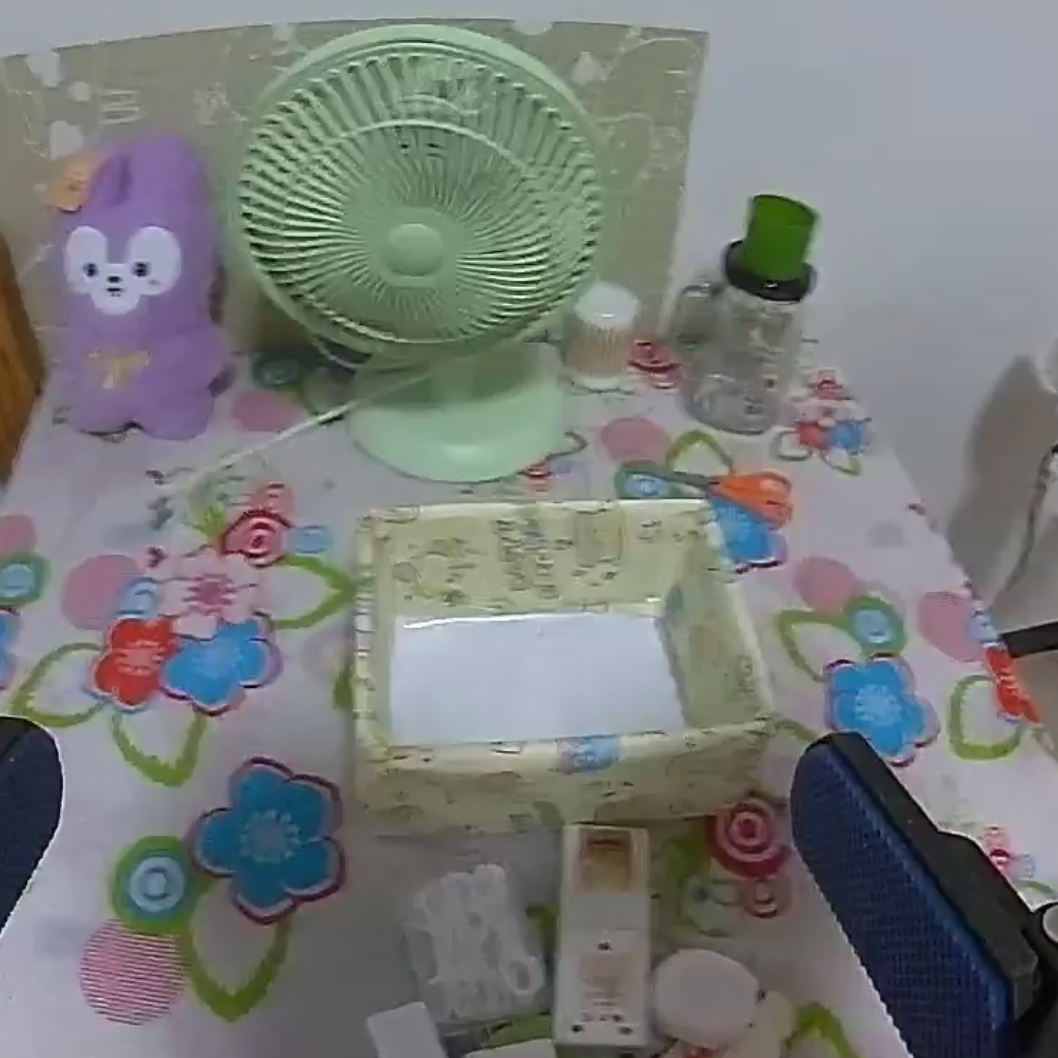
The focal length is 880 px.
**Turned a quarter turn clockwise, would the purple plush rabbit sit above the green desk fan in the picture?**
yes

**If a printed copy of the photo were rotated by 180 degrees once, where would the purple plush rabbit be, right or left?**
right

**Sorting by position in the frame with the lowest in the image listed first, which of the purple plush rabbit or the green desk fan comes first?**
the purple plush rabbit

